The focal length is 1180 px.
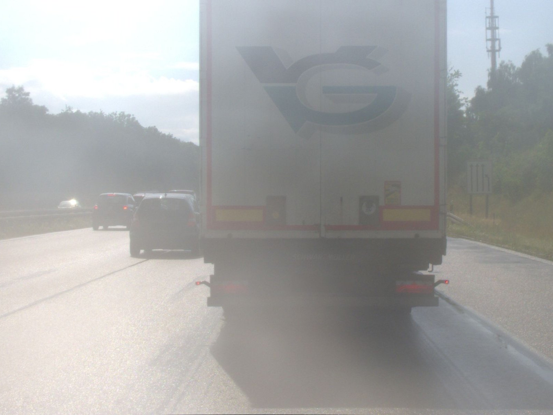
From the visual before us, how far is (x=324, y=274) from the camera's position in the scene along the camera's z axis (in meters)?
15.0

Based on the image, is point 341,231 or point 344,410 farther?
point 341,231

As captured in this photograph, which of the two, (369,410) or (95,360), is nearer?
(369,410)

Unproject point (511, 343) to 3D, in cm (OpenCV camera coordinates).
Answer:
(236, 136, 1194)

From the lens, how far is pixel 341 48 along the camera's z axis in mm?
12022

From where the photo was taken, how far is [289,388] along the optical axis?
9.35 metres

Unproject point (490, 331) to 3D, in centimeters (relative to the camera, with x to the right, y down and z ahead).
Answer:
(237, 137, 1318)

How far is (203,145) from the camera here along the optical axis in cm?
1198

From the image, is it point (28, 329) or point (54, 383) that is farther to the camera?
point (28, 329)

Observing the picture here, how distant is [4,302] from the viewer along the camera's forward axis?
54.4 ft

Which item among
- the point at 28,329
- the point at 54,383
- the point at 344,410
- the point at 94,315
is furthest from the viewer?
the point at 94,315

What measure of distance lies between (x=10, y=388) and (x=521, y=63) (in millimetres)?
5835

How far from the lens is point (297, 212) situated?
40.1 ft

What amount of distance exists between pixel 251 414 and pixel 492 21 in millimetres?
5305

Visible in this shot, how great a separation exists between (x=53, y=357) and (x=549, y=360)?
4.52 metres

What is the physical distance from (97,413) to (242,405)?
3.33 ft

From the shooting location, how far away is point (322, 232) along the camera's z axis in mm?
11928

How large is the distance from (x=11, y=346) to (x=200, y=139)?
9.05ft

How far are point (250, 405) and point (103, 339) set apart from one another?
4.04m

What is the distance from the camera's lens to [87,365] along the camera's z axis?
416 inches

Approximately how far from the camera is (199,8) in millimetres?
11894

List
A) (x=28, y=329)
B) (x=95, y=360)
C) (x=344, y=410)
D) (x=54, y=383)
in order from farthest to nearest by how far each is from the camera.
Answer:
(x=28, y=329) → (x=95, y=360) → (x=54, y=383) → (x=344, y=410)

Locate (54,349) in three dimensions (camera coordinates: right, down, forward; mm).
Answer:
(-2107, 1336, 11189)
